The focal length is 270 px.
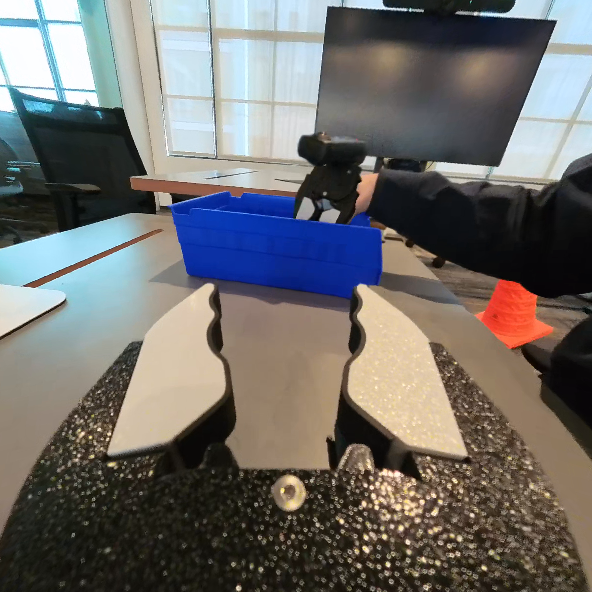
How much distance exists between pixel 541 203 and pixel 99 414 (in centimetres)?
47.3

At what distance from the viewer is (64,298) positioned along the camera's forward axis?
316 mm

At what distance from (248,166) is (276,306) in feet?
13.175

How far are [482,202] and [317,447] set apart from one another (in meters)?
0.375

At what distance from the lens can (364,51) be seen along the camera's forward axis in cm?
226.2

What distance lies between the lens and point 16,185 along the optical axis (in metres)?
2.492

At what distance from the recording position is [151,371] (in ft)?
0.252

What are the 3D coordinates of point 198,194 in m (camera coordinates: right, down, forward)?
(-0.270, -0.277, 0.745)

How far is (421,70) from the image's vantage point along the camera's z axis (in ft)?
7.575

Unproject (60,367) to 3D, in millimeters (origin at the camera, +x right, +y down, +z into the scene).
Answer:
(-202, 62, 222)

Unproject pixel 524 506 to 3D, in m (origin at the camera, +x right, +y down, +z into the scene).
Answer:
(0.043, 0.040, 0.052)

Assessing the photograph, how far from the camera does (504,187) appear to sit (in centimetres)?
37.4

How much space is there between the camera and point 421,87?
7.735ft

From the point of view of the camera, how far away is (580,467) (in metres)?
0.187

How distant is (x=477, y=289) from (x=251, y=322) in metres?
2.515

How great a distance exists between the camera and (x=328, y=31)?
2.211m

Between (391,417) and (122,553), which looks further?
(391,417)

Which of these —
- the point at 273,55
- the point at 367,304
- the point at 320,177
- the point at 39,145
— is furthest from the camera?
the point at 273,55

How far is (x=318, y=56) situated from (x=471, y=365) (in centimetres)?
428.8

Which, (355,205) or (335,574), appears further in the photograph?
(355,205)

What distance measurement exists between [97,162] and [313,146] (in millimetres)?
1381

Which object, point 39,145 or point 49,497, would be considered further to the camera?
point 39,145

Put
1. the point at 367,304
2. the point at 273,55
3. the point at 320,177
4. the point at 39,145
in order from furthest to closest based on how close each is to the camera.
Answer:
the point at 273,55 > the point at 39,145 > the point at 320,177 > the point at 367,304
